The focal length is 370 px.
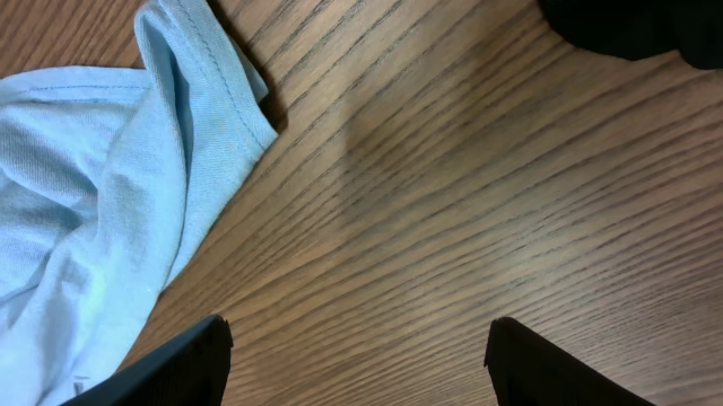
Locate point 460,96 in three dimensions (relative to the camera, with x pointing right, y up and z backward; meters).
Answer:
(0.040, 0.041, -0.144)

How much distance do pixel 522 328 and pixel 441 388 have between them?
0.512ft

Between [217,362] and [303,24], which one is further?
[303,24]

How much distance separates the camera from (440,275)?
0.181 meters

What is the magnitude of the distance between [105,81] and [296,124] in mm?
93

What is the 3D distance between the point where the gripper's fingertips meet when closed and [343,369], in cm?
14.4

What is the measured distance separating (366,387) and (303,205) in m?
0.127

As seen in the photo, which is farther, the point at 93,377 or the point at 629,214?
the point at 93,377

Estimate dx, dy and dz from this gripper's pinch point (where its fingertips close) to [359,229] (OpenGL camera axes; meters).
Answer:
(0.001, 0.021, -0.083)

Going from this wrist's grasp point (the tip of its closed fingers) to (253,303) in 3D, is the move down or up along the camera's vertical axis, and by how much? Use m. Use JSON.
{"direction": "down", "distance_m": 0.025}

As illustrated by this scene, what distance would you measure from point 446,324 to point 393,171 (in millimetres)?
89

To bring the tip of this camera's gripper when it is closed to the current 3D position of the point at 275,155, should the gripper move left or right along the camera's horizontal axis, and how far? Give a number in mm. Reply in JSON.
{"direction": "left", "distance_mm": 38}

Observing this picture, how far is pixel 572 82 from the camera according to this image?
5.30 inches

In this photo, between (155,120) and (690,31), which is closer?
(690,31)

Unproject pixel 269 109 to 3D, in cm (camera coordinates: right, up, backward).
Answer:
(-3.9, 4.0, -16.0)

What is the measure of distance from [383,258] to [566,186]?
0.087 m

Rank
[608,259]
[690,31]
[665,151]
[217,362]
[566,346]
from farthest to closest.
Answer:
[566,346] → [608,259] → [665,151] → [690,31] → [217,362]

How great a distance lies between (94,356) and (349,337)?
0.631ft

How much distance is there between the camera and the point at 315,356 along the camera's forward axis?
22.2cm

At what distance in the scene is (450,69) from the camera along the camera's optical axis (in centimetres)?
14.0

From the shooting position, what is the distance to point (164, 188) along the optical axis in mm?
187

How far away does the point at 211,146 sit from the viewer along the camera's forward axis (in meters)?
0.173

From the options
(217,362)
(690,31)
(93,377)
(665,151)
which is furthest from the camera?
(93,377)

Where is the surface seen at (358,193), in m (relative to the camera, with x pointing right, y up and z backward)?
(0.000, 0.004, -0.170)

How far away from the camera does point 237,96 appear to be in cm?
15.8

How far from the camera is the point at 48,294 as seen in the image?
234 millimetres

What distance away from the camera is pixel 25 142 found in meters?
0.192
